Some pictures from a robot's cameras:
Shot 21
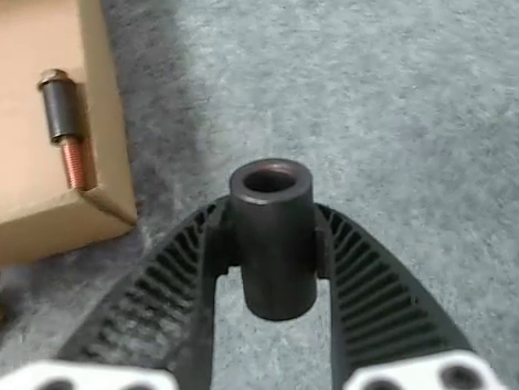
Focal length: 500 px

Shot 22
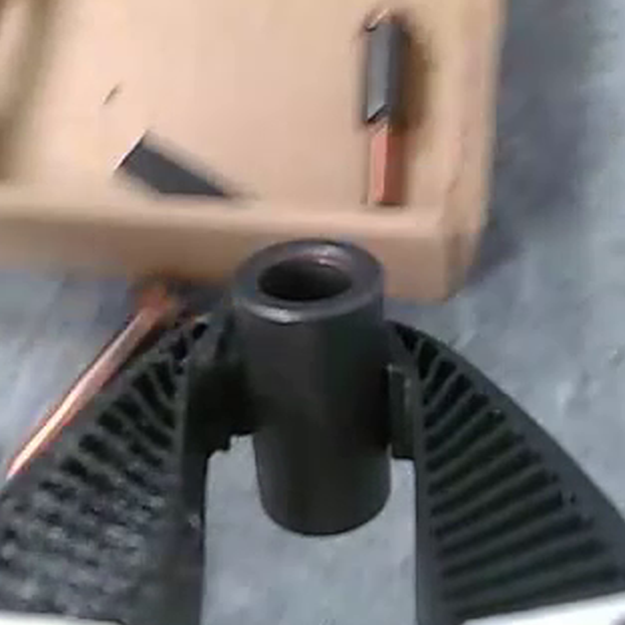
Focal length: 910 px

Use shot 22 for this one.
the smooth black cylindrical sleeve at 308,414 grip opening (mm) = 19
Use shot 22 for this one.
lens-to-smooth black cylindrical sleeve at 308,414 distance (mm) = 122
